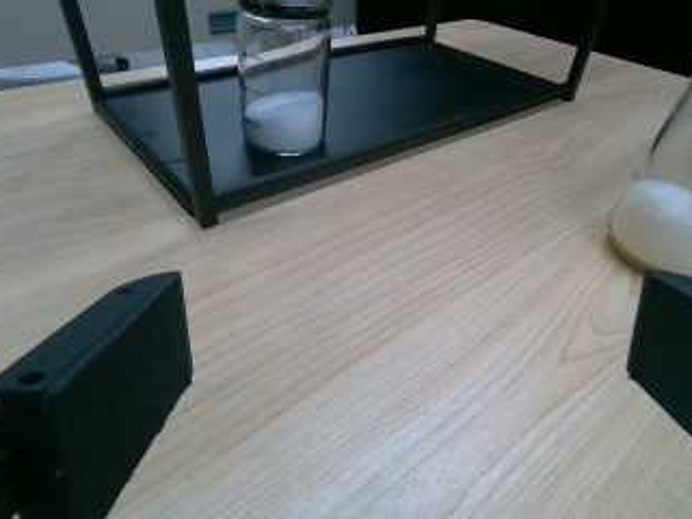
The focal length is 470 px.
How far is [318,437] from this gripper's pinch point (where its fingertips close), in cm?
10.0

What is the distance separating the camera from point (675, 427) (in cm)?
19.6

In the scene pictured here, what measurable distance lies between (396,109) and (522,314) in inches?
10.08

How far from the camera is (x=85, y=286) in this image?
25.0cm

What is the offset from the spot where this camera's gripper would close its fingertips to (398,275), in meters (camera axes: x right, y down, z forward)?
(0.017, 0.002, 0.154)

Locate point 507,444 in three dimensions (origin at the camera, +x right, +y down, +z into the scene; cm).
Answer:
(6.5, 7.5, 18.7)

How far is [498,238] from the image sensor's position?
0.301 m

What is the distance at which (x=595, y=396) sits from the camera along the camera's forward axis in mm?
207

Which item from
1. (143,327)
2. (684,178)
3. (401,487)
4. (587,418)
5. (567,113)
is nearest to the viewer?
(143,327)

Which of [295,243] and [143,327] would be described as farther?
[295,243]

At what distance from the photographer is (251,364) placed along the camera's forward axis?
214mm

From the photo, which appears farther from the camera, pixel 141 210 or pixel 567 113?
pixel 567 113

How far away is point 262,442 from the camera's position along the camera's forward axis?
7.26 inches

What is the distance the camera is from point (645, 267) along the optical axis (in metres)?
0.276

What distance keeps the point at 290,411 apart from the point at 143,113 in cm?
31.3

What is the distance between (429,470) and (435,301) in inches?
3.74

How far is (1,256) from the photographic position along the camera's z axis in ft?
0.872

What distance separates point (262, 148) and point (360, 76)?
7.91 inches

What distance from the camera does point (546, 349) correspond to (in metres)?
0.228

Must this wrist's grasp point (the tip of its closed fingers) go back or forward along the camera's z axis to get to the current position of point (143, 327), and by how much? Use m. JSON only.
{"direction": "back", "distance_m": 0.035}

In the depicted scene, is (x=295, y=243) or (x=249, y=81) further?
(x=249, y=81)

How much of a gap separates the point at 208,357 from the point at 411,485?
0.104 m

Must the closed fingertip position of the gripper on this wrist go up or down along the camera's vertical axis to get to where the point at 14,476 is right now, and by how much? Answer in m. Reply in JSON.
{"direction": "down", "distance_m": 0.019}

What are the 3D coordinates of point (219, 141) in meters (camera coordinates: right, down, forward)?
(-0.098, -0.092, 0.367)

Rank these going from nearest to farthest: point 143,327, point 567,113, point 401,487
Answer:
1. point 143,327
2. point 401,487
3. point 567,113

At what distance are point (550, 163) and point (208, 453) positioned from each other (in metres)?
0.346

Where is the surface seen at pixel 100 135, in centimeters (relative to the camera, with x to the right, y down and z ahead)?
(-20.3, -10.3, 39.2)
